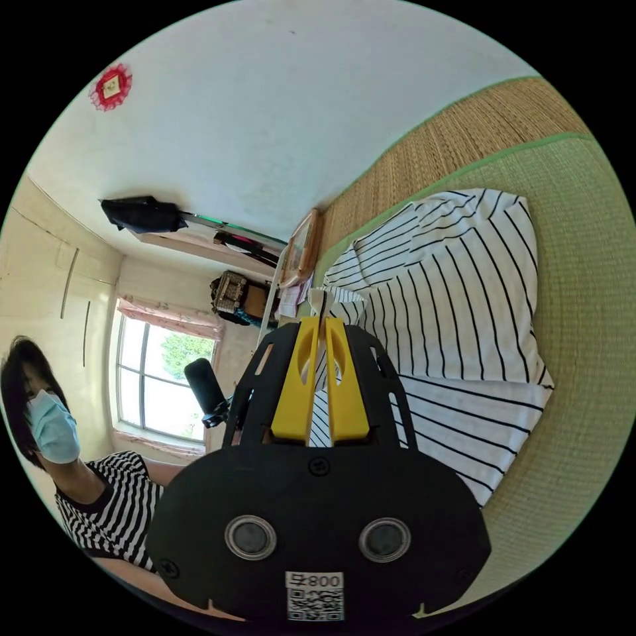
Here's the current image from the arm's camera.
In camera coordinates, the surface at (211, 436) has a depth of 280.5 cm.
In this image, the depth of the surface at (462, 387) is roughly 17.6 cm.
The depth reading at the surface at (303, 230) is 84.2 cm.
